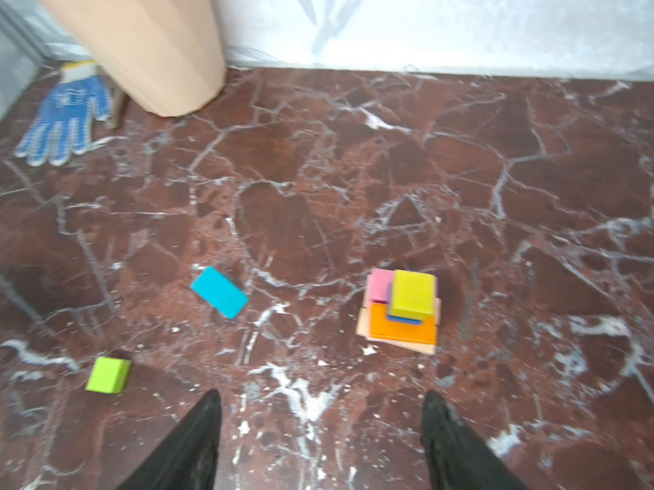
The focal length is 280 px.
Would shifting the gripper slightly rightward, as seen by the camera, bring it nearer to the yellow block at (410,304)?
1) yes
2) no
1
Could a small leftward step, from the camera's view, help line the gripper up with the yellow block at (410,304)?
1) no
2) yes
1
